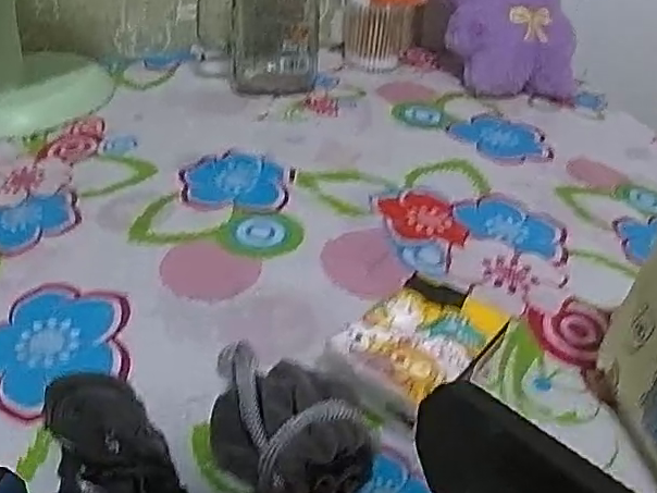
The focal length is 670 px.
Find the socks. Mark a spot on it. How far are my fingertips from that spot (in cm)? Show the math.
Where the fingertips would meet: pixel (265, 467), depth ~ 13.1 cm
Socks: pixel (298, 441), depth ~ 21.7 cm
Forward = object depth - fingertip depth = 21.7 - 13.1 = 8.6 cm
Right of the fingertips ~ 1.1 cm
Down from the fingertips ~ 1.4 cm
Total distance = sqrt(forward**2 + right**2 + down**2) = sqrt(8.6**2 + 1.1**2 + 1.4**2) = 8.8 cm
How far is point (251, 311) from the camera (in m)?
0.327
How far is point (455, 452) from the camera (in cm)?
9.0
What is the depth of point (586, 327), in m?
0.316
